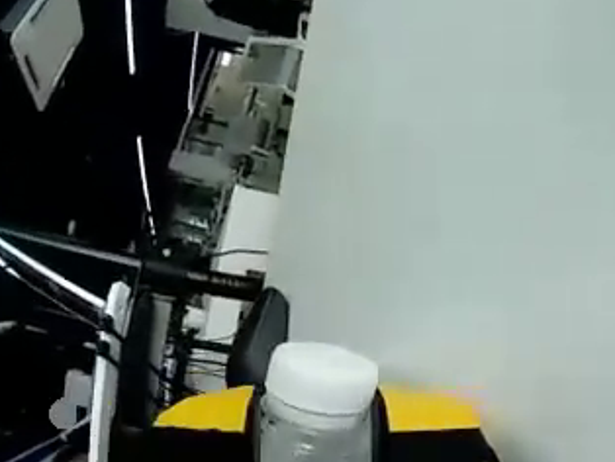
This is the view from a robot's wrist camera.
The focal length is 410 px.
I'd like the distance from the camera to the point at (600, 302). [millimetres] It's roughly 69 millimetres from the lens.
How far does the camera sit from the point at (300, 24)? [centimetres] The point at (300, 24) sits about 276.4 centimetres away.
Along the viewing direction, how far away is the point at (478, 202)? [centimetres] It's roughly 12.1 centimetres from the lens.
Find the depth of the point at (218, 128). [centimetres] About 548.5 centimetres.
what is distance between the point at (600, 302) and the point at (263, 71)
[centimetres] ~307.5 centimetres
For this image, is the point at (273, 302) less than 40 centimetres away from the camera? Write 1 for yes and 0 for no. 1
